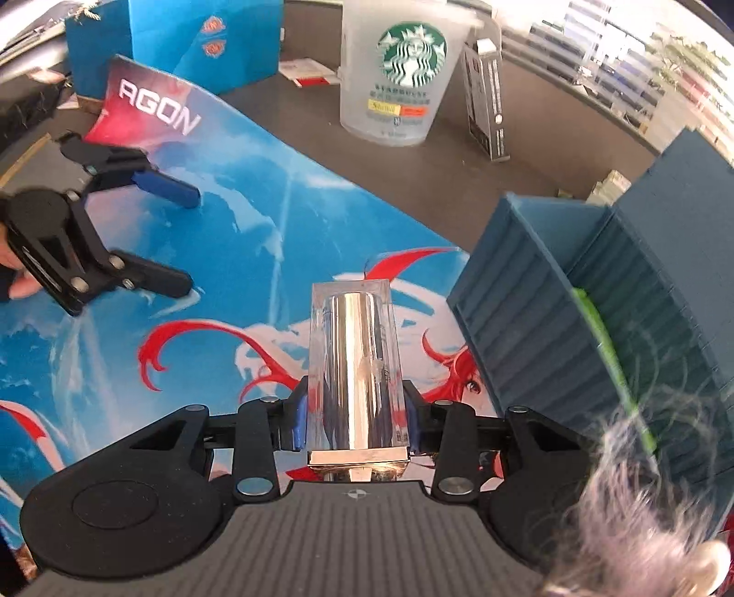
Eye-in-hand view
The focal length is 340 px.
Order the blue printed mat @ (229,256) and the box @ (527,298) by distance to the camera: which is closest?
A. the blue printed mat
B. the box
B
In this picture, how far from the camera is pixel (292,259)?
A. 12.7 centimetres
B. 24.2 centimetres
B
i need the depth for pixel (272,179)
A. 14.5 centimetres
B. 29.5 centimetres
B
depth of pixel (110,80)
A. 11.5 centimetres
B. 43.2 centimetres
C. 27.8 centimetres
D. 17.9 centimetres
C
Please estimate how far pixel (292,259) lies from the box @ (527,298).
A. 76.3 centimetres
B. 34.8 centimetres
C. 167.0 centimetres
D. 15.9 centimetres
D
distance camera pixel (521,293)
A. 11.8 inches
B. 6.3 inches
B
